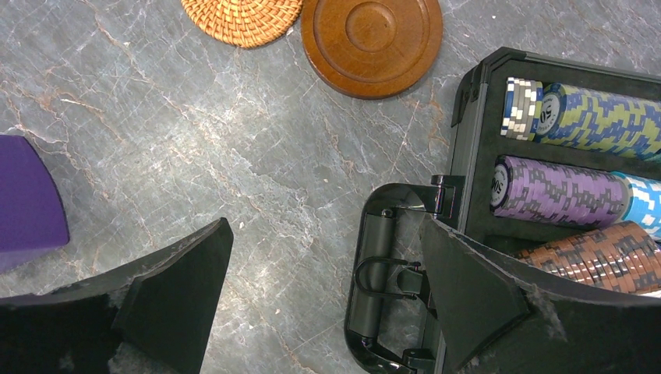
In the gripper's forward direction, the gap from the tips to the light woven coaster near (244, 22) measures 182 mm.
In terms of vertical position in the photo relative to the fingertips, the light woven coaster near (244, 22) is further up.
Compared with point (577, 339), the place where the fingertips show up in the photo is higher.
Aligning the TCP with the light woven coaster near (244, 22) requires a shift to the left.
